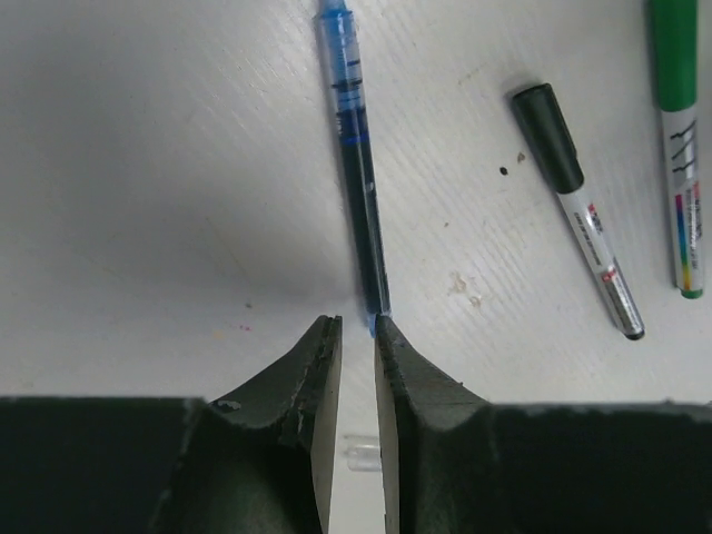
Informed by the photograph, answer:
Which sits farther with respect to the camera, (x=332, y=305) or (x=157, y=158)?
(x=332, y=305)

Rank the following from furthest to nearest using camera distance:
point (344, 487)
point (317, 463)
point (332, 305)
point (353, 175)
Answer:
point (344, 487), point (332, 305), point (353, 175), point (317, 463)

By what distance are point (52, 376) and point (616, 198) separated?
0.726 feet

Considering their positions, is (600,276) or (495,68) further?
(600,276)

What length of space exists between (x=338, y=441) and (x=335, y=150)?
0.13 m

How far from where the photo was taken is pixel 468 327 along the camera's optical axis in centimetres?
18.7

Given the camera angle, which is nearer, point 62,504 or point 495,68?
point 62,504

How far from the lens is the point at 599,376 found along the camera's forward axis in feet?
0.75

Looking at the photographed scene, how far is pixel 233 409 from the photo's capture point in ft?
0.23

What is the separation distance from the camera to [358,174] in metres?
0.14

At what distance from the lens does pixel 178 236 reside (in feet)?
0.45

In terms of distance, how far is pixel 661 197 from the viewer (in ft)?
0.59

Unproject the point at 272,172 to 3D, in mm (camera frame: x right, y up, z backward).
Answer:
(-26, 30, -135)

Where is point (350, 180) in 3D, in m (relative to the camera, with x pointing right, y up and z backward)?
(-0.002, 0.029, -0.139)

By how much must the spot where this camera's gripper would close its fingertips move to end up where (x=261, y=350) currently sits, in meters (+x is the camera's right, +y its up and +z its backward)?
(-0.036, -0.012, -0.015)

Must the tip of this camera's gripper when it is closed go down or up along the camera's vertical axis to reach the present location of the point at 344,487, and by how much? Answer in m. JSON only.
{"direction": "down", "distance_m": 0.090}

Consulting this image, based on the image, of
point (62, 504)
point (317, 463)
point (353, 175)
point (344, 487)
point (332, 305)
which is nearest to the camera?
point (62, 504)

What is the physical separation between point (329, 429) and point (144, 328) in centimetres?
8.2

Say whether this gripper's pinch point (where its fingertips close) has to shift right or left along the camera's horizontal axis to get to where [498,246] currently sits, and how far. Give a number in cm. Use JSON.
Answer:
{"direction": "right", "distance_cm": 5.6}

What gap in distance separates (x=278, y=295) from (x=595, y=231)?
0.12m

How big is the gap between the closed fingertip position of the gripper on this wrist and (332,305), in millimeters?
18

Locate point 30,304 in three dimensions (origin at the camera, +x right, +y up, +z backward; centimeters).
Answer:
(-10.1, -1.0, -13.4)

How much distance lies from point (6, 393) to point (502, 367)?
0.20 m

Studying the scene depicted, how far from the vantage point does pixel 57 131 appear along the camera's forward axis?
0.377 ft

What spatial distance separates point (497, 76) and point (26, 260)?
15.6cm

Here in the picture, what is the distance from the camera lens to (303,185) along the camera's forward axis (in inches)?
5.48

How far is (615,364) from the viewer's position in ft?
0.74
